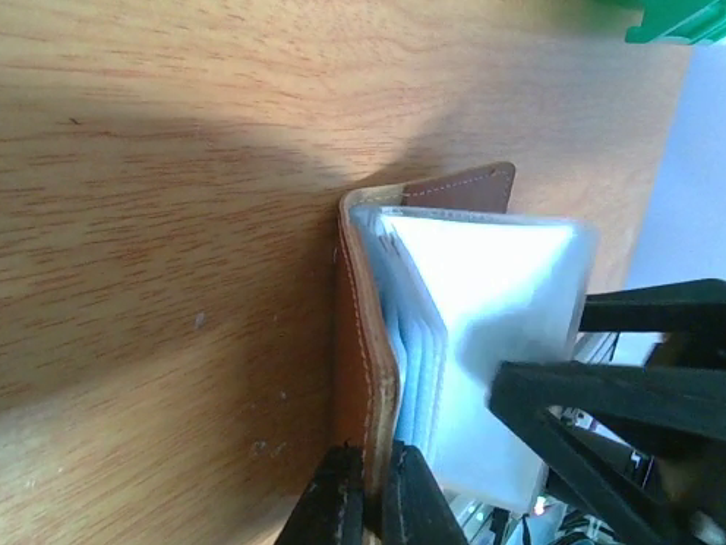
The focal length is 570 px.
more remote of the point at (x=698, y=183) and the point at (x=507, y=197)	point at (x=698, y=183)
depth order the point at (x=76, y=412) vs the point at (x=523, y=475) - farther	point at (x=523, y=475)
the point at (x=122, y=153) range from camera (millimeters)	90
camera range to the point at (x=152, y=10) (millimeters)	88
